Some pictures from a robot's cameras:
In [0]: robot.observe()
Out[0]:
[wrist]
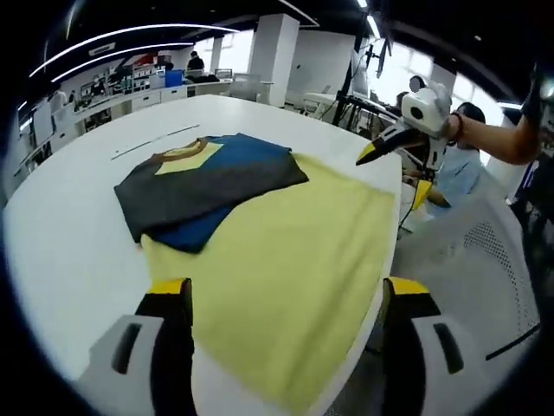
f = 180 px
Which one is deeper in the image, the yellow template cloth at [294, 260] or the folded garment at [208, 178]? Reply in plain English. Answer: The folded garment is further.
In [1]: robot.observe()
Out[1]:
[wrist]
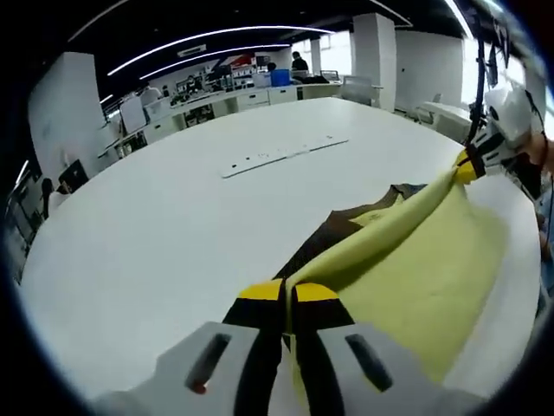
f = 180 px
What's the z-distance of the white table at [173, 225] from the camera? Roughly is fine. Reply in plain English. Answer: It's about 23 centimetres away.
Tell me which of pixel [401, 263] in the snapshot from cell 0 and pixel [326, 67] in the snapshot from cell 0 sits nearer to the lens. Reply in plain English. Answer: Pixel [401, 263] in the snapshot from cell 0 is closest.
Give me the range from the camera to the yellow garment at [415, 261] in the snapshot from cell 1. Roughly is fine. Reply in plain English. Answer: I'd say 14 centimetres.
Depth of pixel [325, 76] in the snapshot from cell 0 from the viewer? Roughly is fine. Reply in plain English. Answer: Estimated at 390 centimetres.
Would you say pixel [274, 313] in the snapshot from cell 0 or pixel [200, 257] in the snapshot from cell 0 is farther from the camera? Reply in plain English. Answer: Pixel [200, 257] in the snapshot from cell 0 is further away.
